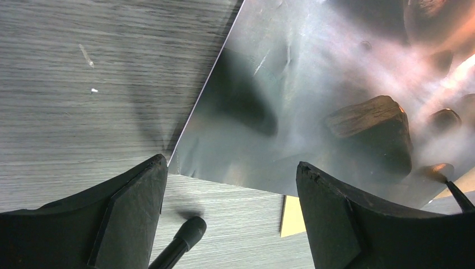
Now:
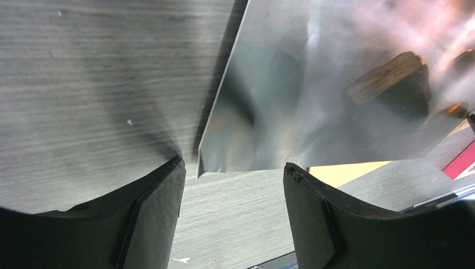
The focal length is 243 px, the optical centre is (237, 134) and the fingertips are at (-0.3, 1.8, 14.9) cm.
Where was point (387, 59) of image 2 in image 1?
[366, 98]
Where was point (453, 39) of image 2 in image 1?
[430, 94]
